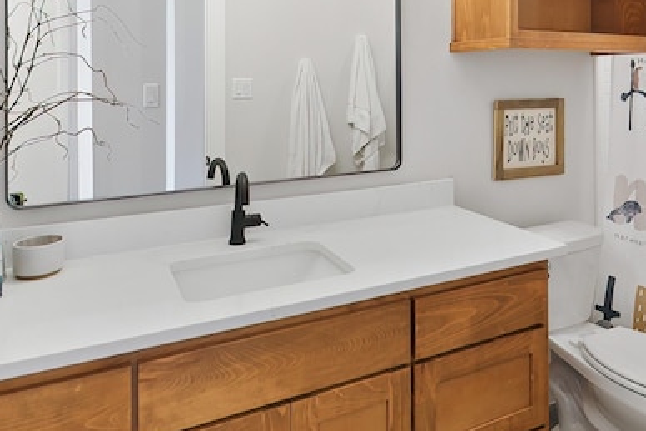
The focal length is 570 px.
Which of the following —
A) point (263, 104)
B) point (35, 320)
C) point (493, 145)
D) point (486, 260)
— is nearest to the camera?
point (35, 320)

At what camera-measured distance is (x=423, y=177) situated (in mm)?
1937

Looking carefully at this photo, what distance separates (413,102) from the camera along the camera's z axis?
1.88 meters

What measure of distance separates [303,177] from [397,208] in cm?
34

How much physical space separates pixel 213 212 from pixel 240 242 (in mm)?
136

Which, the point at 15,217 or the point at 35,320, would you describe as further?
the point at 15,217

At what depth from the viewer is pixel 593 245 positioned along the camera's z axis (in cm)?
201

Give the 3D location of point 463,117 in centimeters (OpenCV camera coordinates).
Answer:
(50, -35, 197)

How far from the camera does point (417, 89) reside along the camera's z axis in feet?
6.15

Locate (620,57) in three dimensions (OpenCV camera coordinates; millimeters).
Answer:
(1165, -620, 2136)

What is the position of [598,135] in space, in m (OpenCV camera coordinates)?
(1.13, -0.33, 2.26)

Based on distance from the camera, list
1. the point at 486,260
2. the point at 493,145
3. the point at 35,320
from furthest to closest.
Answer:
1. the point at 493,145
2. the point at 486,260
3. the point at 35,320

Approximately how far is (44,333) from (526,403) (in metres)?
1.16

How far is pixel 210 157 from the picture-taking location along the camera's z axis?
5.30 ft

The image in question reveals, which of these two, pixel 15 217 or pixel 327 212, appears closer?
pixel 15 217

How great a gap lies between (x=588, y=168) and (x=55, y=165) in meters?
1.94

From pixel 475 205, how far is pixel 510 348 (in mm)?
712

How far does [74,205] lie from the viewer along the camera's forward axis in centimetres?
149

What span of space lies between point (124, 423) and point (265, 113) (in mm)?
932

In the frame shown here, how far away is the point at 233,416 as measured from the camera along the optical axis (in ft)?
3.69

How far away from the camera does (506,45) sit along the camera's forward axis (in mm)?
1653

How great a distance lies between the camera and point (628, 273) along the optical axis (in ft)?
7.32
